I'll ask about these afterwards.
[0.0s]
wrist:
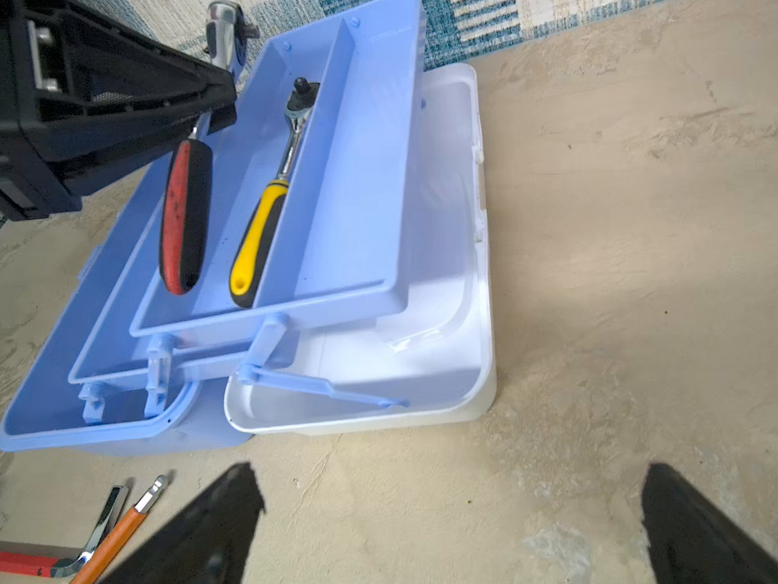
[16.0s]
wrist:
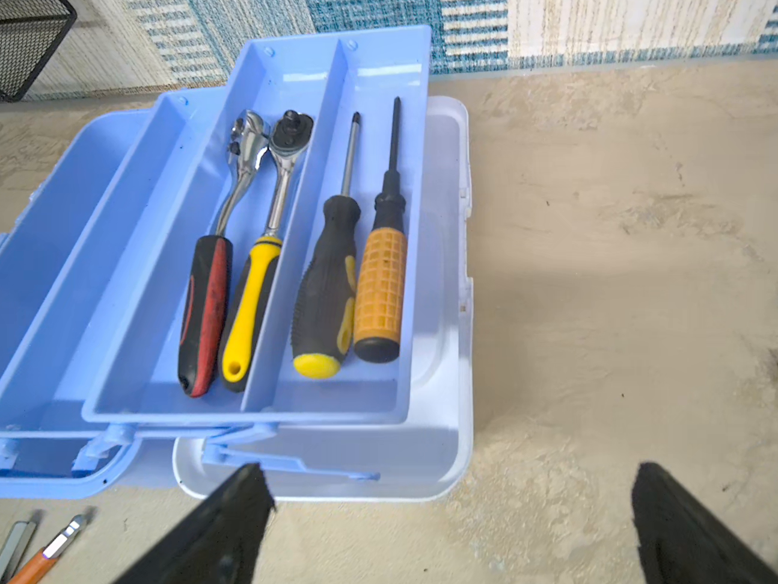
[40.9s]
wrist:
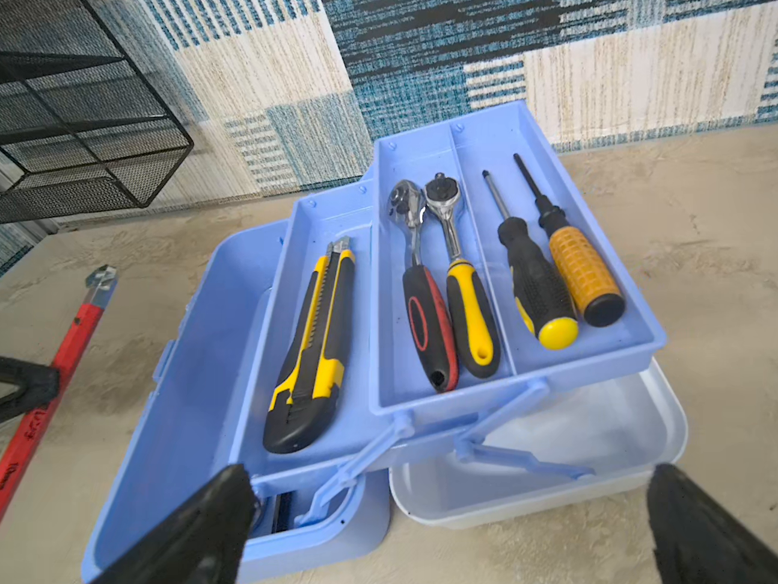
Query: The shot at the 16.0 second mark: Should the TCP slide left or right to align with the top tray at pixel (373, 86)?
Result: Left, that's it.
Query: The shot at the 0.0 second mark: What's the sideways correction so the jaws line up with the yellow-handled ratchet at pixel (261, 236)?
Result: Roughly 0.084 meters left.
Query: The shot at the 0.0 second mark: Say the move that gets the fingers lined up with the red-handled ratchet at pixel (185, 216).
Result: 0.112 meters left and 0.024 meters up, roughly.
